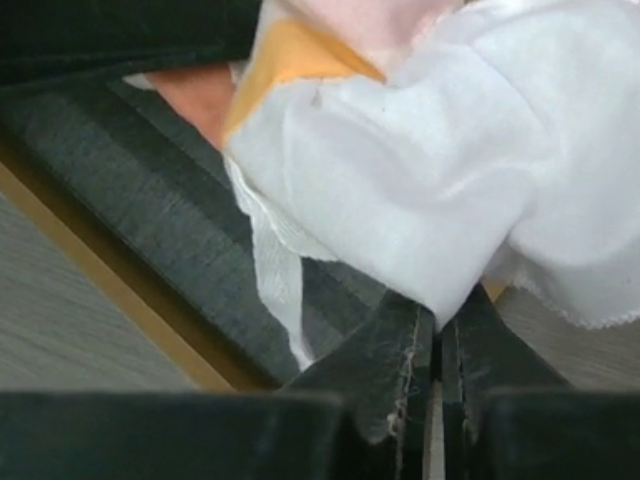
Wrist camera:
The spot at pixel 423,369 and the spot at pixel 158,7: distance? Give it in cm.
11.6 centimeters.
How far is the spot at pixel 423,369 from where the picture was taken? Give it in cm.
9.0 centimeters.
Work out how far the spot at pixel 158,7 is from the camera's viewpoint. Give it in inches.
6.7 inches.
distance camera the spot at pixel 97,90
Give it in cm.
38.7 centimeters.
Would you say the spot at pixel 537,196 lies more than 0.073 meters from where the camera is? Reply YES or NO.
YES.
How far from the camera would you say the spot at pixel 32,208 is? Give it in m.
0.339 meters.
